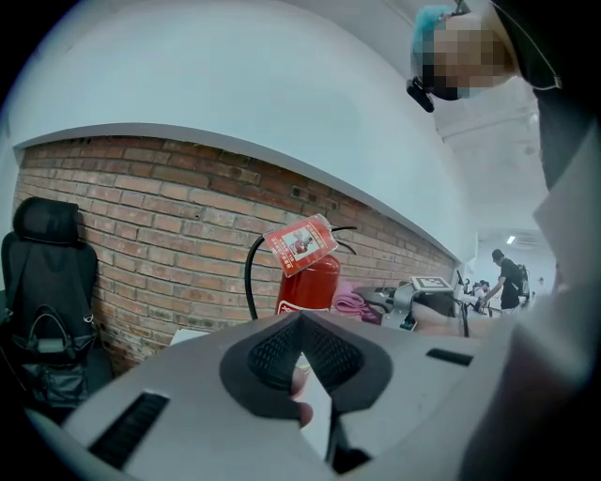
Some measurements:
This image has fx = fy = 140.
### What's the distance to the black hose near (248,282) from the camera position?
29.1 cm

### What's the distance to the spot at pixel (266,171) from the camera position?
51.6 cm

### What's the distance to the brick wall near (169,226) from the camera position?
39.6 cm

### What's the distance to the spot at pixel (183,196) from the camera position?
40.9 cm

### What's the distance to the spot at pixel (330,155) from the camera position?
45.3 cm

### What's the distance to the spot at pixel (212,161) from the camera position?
43.6 cm

